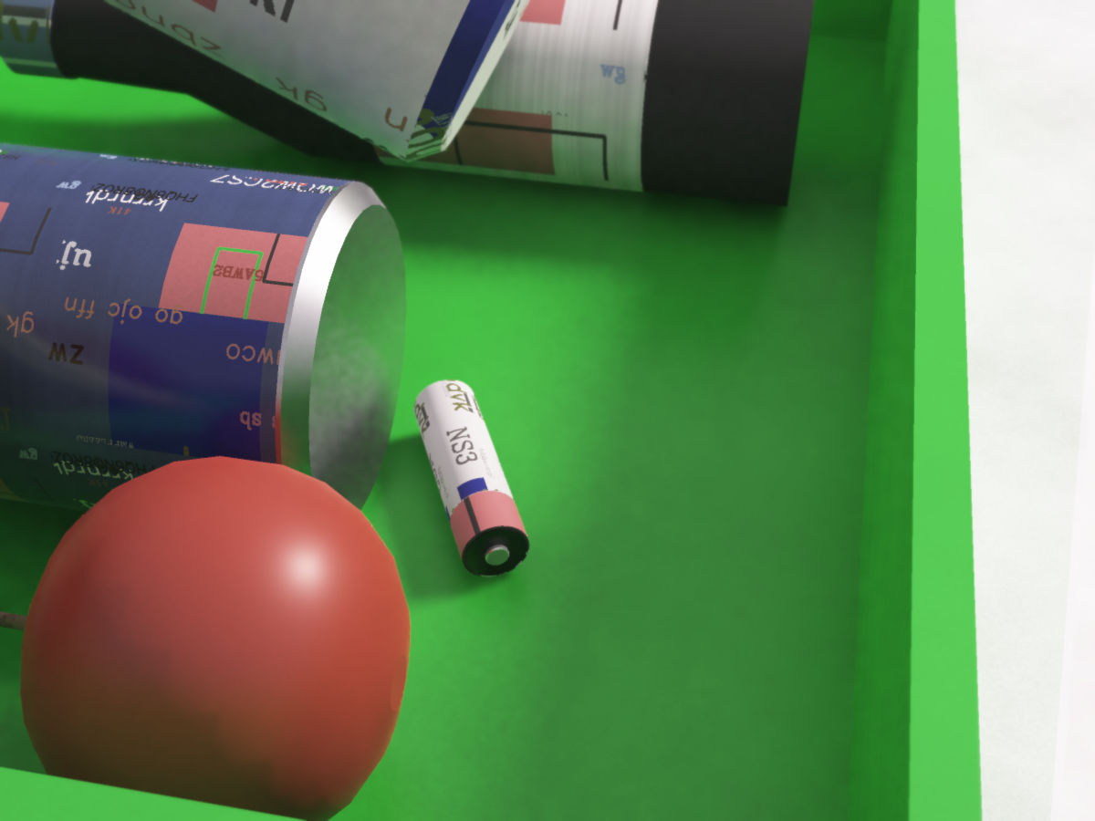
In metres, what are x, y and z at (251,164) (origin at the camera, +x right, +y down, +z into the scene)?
(-0.087, -0.073, 0.438)

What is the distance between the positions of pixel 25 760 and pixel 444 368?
0.137 m

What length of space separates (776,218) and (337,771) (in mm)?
237

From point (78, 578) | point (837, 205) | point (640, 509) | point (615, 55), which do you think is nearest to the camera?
point (78, 578)

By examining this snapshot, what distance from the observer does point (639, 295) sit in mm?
387

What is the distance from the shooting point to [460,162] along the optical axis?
0.413m

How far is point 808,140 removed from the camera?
1.477 ft

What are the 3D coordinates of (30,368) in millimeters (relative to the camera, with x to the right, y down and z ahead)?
(-96, -8, 275)

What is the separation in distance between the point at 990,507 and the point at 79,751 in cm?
20.2

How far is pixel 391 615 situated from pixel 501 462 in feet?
0.327

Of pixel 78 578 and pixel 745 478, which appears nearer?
pixel 78 578

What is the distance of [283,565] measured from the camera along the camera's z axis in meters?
0.225

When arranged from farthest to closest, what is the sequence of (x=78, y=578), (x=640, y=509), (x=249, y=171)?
(x=640, y=509) > (x=249, y=171) > (x=78, y=578)

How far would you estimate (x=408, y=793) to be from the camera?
0.267 m

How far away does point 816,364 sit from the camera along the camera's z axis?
365 mm

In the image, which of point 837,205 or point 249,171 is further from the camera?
point 837,205

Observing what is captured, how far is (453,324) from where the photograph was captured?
0.377 m

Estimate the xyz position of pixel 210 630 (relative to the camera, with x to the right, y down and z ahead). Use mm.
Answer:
(-49, 32, 217)

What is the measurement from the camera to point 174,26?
1.090 ft

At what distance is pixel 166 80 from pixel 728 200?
0.541 feet

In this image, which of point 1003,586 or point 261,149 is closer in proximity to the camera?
point 1003,586

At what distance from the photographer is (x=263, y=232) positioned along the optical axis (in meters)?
0.275

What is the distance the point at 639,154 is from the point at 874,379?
9.6 cm
